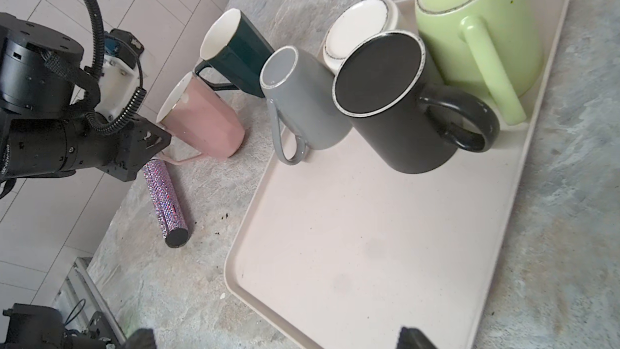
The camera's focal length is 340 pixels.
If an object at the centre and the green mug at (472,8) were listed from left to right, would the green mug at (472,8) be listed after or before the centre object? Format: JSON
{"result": "after"}

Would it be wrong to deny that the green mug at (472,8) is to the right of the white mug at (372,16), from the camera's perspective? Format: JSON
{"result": "yes"}

